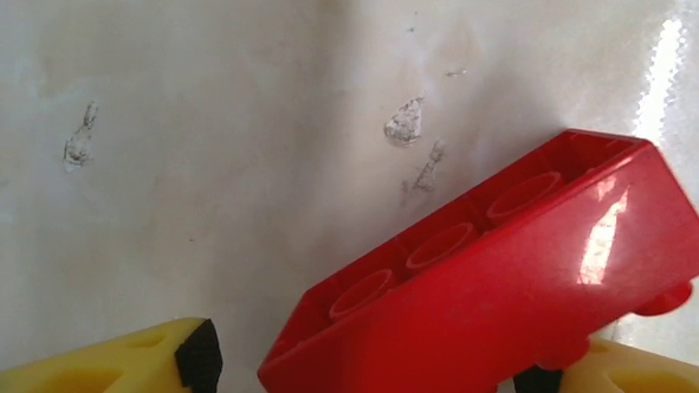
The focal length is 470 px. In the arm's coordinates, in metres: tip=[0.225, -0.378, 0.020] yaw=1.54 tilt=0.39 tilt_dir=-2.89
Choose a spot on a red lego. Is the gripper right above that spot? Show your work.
Red lego: at (581, 236)
Where the gripper would land: (366, 344)
Offset right in the picture ≈ 0.031 m
Offset up in the picture ≈ 0.029 m
Picture right, in the arm's axes = (cos(yaw), sin(yaw)) = (cos(1.54), sin(1.54)) = (0.031, 1.000)
Picture up, in the arm's axes = (-sin(yaw), cos(yaw)) = (-1.000, 0.031)
Move = offset right × picture right + offset up × picture up = 0.031 × (0.031, 1.000) + 0.029 × (-1.000, 0.031) = (-0.028, 0.032) m
Target = tip + move = (0.225, -0.378) + (-0.028, 0.032) = (0.197, -0.346) m
Distance to move = √((-0.028)² + 0.032²) = 0.043 m
Lined up (within 0.02 m)? 0.043 ≥ 0.02, so no
